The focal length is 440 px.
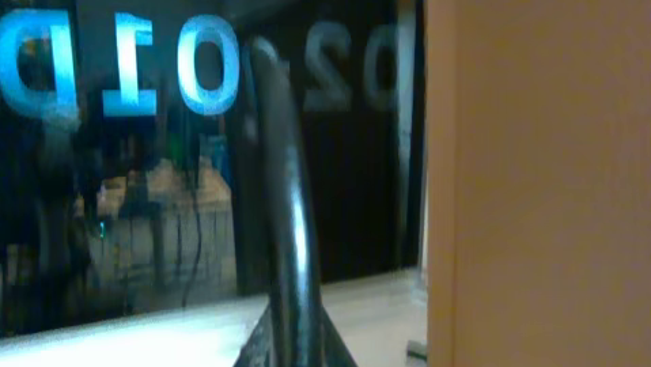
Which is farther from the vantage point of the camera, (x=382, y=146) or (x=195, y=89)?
(x=382, y=146)

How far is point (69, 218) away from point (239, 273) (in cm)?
18.7

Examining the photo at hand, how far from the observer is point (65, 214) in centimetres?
40.9

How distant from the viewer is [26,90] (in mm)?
374

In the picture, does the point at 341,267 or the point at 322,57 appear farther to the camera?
the point at 341,267

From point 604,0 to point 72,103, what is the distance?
45.6 centimetres

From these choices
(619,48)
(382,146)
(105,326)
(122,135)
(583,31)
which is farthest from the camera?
(382,146)

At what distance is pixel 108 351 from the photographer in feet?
1.381

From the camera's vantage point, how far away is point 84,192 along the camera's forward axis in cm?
41.3

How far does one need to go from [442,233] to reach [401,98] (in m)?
0.171

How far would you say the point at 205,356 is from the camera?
44.7 cm

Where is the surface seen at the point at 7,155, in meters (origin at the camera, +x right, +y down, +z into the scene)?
(-0.288, -0.025, 0.378)

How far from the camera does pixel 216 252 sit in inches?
19.08

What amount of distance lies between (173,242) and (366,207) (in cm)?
23.8

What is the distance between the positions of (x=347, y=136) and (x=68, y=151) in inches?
11.83

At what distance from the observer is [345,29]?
1.645ft

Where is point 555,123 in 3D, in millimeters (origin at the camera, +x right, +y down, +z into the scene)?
(197, -52, 388)

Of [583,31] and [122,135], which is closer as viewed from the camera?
[583,31]

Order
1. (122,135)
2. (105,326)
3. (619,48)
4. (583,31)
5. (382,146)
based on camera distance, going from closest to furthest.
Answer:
1. (619,48)
2. (583,31)
3. (122,135)
4. (105,326)
5. (382,146)

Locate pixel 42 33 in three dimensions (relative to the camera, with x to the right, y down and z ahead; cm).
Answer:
(-25.4, -13.5, 37.1)

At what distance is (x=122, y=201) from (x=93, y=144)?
0.208 ft

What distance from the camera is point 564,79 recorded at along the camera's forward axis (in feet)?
1.233

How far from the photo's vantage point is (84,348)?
41.9 cm
